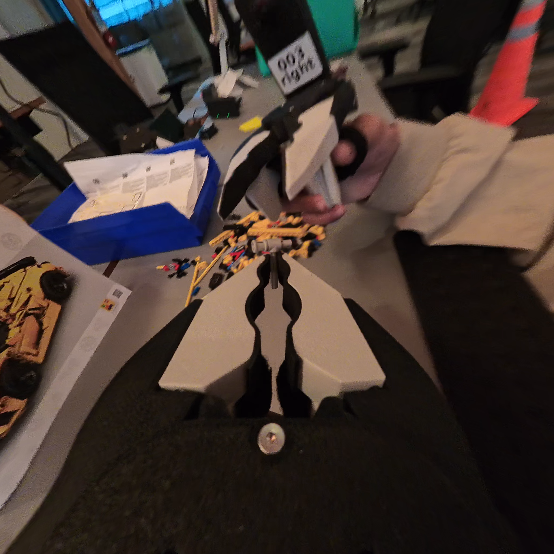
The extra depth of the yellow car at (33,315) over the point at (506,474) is 117 mm.
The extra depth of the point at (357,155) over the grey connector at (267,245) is 44 mm.
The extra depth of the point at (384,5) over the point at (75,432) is 3726 mm.
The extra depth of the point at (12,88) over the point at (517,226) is 2944 mm.
